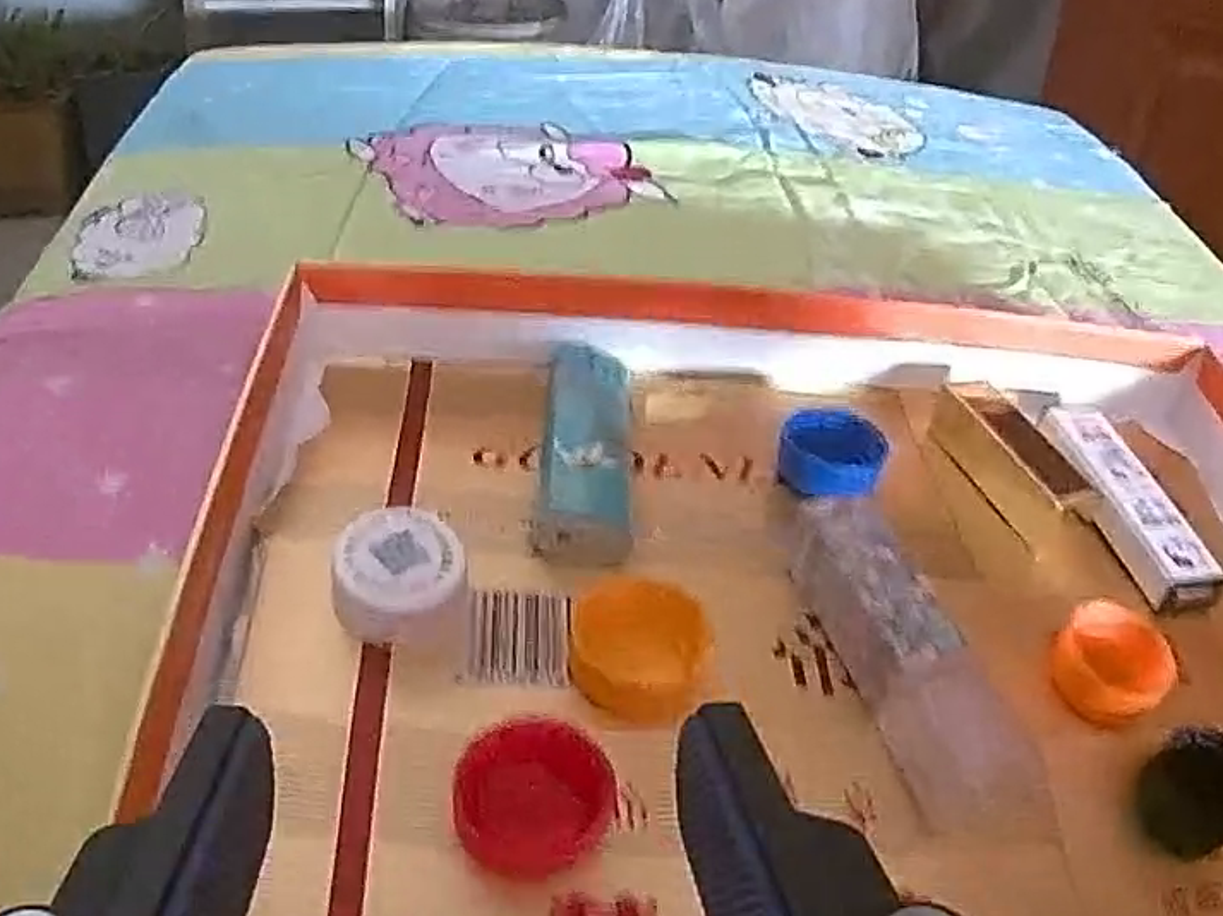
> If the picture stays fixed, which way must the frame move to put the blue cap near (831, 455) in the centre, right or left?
right
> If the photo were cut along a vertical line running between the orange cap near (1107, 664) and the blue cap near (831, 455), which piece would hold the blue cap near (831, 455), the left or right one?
left
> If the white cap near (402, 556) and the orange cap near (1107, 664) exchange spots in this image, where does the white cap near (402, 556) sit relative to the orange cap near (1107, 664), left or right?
right
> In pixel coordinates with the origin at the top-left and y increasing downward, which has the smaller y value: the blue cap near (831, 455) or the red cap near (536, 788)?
the blue cap
